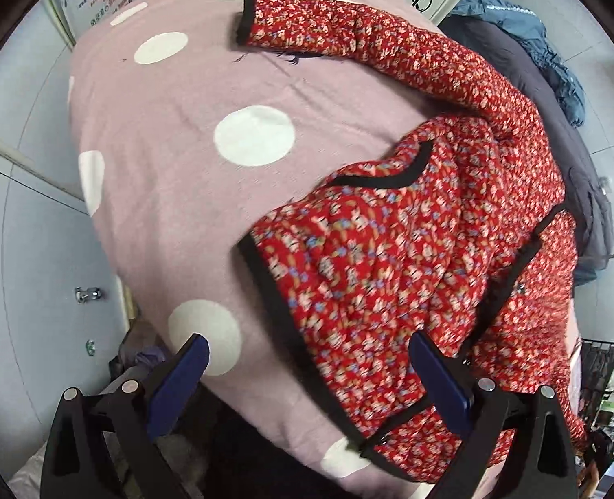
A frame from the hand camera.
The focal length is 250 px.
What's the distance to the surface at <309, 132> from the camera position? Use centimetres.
23 cm
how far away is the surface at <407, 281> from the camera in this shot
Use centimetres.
21 cm
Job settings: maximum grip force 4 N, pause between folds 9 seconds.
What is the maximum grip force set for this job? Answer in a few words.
4 N
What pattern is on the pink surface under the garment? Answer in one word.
Dots
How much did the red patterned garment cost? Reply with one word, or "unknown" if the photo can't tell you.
Unknown
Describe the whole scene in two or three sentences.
A red quilted garment with a small light floral pattern and black trim is spread over a pink surface with large white dots. Dark gripper fingers reach in from the bottom edge, and grey panels with small metal fittings are on the left. Dark and blue fabric can be seen at the upper right.
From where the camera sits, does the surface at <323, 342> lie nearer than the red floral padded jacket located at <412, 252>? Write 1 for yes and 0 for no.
1
